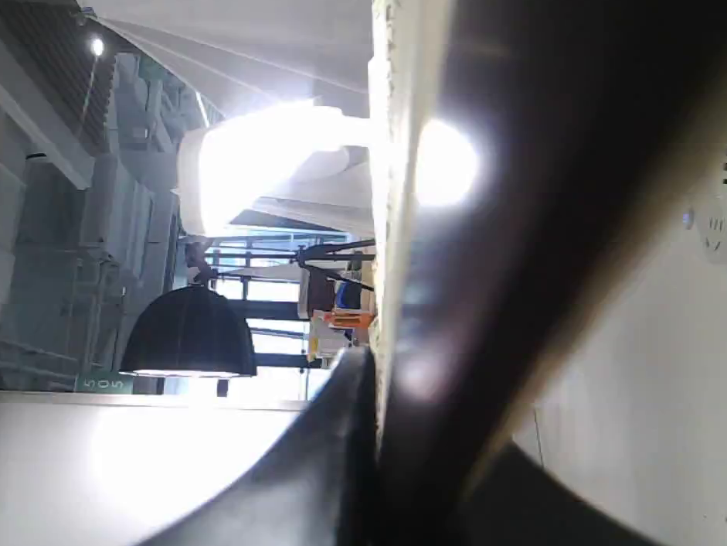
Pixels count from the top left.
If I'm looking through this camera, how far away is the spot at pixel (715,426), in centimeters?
~53.4 cm
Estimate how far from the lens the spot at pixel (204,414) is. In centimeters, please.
~421.2 cm
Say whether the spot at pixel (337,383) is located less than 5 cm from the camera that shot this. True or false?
false
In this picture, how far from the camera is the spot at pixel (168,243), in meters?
~6.042 m
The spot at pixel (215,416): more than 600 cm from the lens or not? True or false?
false
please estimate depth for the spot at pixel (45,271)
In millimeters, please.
~4856 mm
